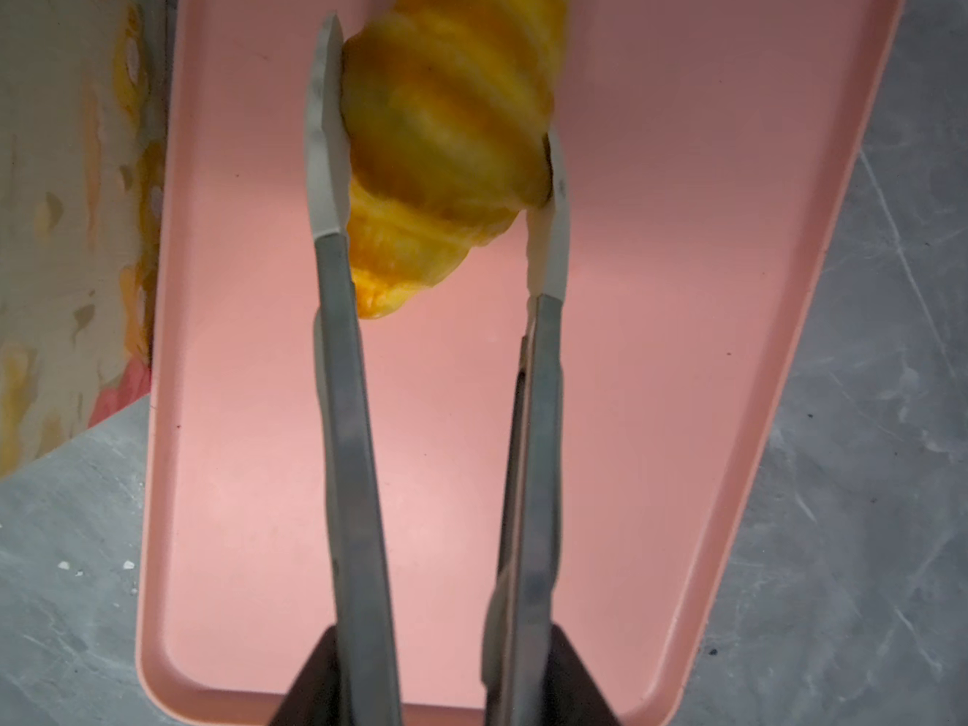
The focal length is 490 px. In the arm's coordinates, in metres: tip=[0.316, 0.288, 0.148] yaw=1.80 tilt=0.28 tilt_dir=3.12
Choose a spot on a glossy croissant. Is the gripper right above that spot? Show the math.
Glossy croissant: pixel (449, 77)
Going straight down, the gripper lands at: (413, 429)
Gap right in the picture ~ 0.008 m
Gap up in the picture ~ 0.112 m
Picture right, in the arm's axes = (cos(yaw), sin(yaw)) = (cos(1.80), sin(1.80)) = (-0.227, 0.974)
Picture up, in the arm's axes = (-sin(yaw), cos(yaw)) = (-0.974, -0.227)
Move = gap right * picture right + gap up * picture up = 0.008 * (-0.227, 0.974) + 0.112 * (-0.974, -0.227) = (-0.111, -0.018) m
Target = tip + move = (0.316, 0.288) + (-0.111, -0.018) = (0.205, 0.270) m
Distance to move = sqrt((-0.111)**2 + (-0.018)**2) = 0.112 m
Lined up (within 0.02 m)? 0.112 >= 0.02, so no
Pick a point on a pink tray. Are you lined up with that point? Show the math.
Pink tray: pixel (727, 49)
Going straight down, the gripper lands at: (413, 429)
Gap right in the picture ~ 0.128 m
Gap up in the picture ~ 0.149 m
Picture right, in the arm's axes = (cos(yaw), sin(yaw)) = (cos(1.80), sin(1.80)) = (-0.227, 0.974)
Picture up, in the arm's axes = (-sin(yaw), cos(yaw)) = (-0.974, -0.227)
Move = gap right * picture right + gap up * picture up = 0.128 * (-0.227, 0.974) + 0.149 * (-0.974, -0.227) = (-0.174, 0.091) m
Target = tip + move = (0.316, 0.288) + (-0.174, 0.091) = (0.142, 0.379) m
Distance to move = sqrt((-0.174)**2 + 0.091**2) = 0.196 m
Lined up (within 0.02 m)? 0.196 >= 0.02, so no
